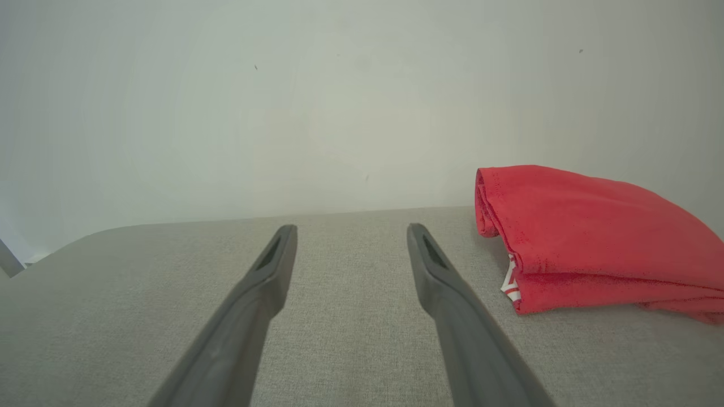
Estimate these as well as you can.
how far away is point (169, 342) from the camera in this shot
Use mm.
240 mm.

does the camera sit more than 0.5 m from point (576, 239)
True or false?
False.

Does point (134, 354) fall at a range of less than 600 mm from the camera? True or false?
True.

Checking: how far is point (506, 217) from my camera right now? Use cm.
26.1 cm.

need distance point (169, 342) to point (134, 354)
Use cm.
2.9 cm.

